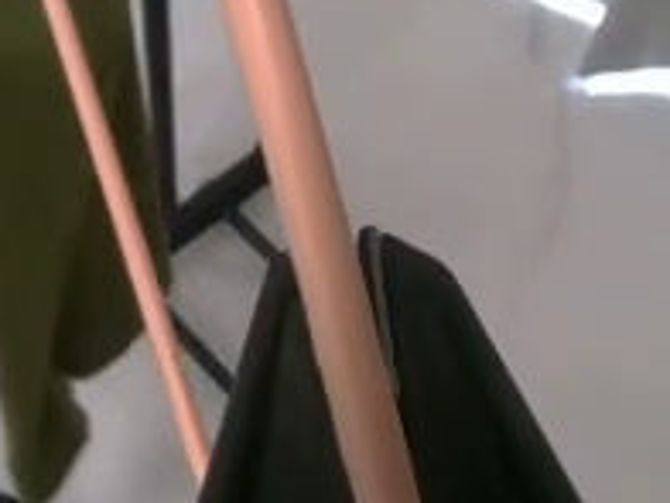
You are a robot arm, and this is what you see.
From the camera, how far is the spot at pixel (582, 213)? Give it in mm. That's 1398 mm.
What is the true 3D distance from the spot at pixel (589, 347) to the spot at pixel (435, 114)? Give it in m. That's roughly 0.358 m.
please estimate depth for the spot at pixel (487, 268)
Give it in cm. Roughly 134.2 cm.
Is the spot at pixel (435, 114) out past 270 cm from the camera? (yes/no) No.
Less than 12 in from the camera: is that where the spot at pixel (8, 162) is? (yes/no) No.
